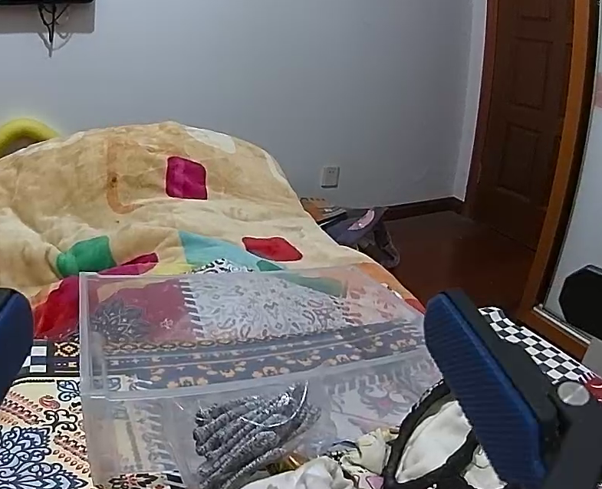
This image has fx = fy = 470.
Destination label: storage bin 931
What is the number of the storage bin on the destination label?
Bin 931
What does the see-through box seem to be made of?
It seems to be made of clear plastic.
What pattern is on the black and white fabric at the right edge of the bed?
It has a checkered pattern.
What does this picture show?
A clear box with a grey bundle and some fabric items at its front sits on a bed with a yellowish blanket, seen between a gripper's blue-padded fingers in a bedroom.
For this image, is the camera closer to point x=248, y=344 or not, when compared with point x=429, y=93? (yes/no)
Yes
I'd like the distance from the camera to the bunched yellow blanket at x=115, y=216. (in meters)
0.784 m
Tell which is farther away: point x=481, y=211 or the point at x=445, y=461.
Point x=481, y=211
